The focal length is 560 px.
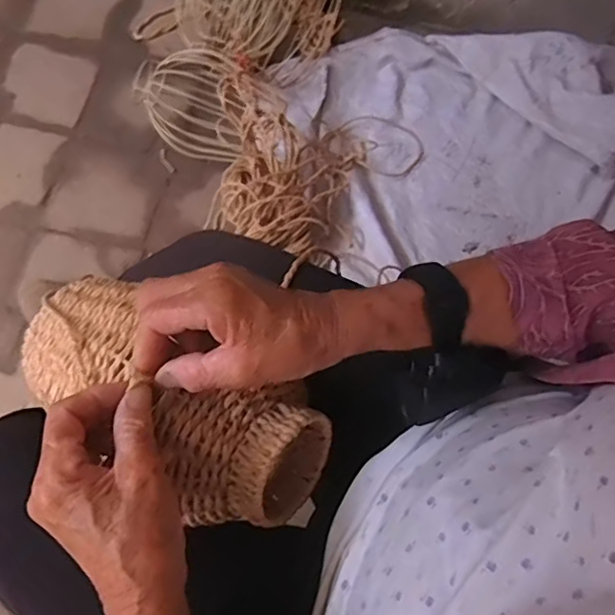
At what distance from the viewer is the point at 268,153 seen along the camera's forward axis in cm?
97.7

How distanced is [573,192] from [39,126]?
105.6cm

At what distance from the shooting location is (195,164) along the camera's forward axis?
3.610 ft

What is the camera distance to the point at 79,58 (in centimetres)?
117.6

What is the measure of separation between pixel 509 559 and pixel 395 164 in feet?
3.11

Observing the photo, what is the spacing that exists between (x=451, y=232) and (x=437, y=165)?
0.17m

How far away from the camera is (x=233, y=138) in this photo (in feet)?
3.25

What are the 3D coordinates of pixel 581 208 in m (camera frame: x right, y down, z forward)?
(0.534, -0.193, 1.100)

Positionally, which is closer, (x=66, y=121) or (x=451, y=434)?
(x=451, y=434)

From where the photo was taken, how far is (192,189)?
109.0 centimetres

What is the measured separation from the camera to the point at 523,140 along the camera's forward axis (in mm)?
1138

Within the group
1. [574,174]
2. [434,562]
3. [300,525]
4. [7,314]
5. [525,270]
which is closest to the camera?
[434,562]

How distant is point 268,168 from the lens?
981 mm

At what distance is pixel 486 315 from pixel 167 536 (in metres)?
0.23

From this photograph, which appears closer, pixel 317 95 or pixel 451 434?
pixel 451 434

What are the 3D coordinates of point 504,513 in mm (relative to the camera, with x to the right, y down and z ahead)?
(101, 106, 290)

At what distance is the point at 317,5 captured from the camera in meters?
1.19

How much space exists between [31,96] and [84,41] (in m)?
0.17

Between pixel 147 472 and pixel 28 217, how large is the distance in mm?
886

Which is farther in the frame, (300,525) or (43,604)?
(300,525)

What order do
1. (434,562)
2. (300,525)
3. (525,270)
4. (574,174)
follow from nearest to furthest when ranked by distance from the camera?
1. (434,562)
2. (525,270)
3. (300,525)
4. (574,174)

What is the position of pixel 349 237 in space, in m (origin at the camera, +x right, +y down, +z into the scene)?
(0.076, -0.126, 1.015)

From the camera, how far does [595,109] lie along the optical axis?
1123 mm
